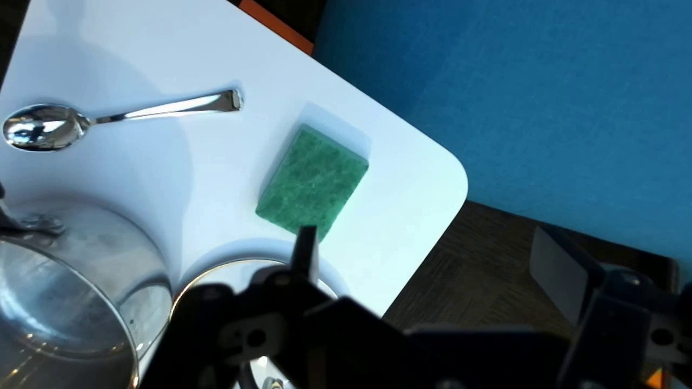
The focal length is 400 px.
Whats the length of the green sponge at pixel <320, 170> 81 mm
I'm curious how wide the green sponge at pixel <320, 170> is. 58 mm
